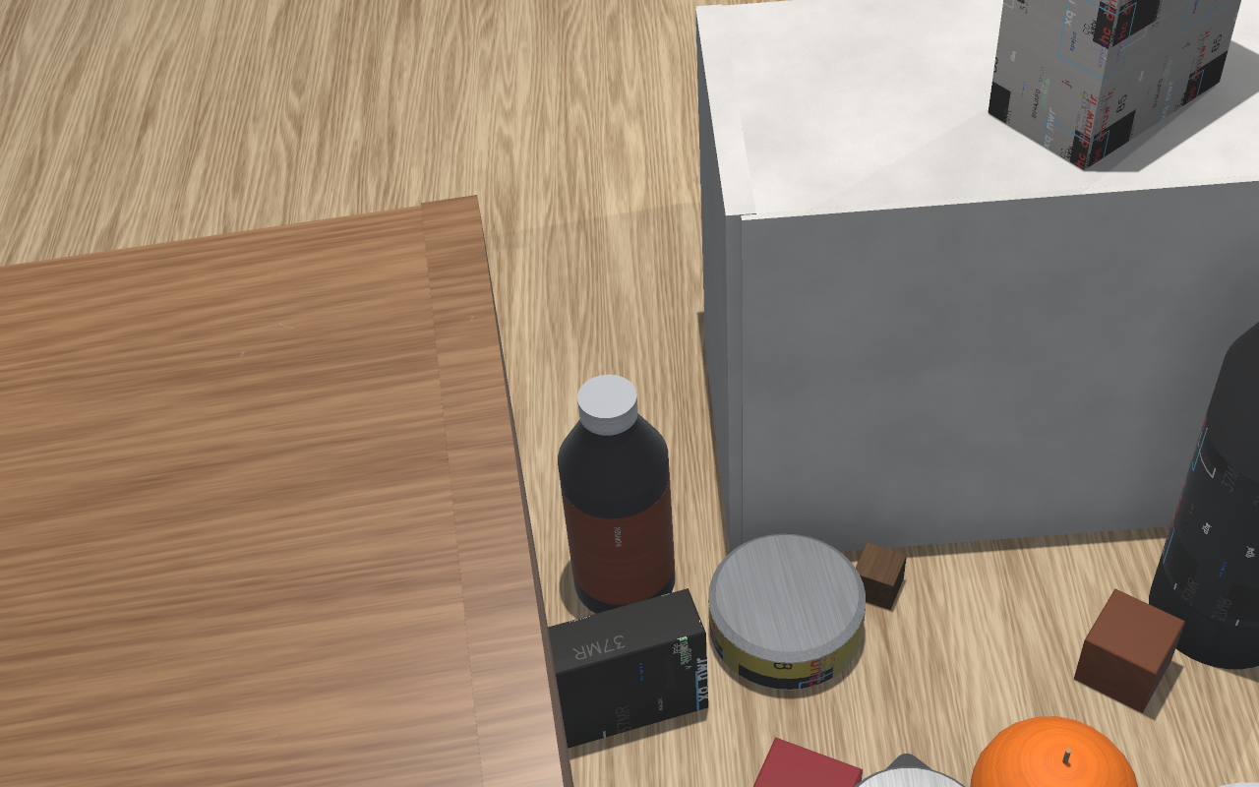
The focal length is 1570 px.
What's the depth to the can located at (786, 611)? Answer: 84.2 centimetres
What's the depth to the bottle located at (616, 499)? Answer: 80.7 centimetres
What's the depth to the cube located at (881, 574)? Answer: 86.9 centimetres
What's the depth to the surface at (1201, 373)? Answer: 81.4 centimetres
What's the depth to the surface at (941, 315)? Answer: 77.3 centimetres
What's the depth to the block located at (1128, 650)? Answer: 80.9 centimetres
